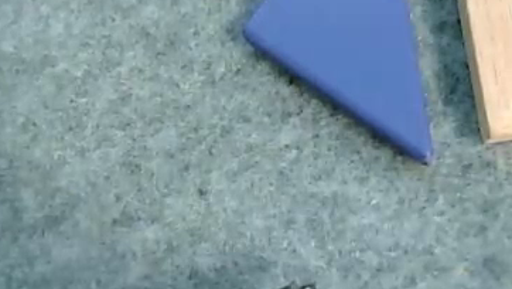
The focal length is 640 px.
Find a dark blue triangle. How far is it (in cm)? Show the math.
Pixel: (358, 24)
Edge pixels: (249, 41), (409, 12)
Size in pixels = √((409 − 249)² + (41 − 12)²) = 163 px
True size ≈ 3.3 cm
Distance = focal length × true size ÷ size in pixels = 640 × 3.3 ÷ 163 = 13.0 cm
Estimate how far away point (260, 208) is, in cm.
13.6
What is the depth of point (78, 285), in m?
0.14
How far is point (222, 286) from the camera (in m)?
0.14
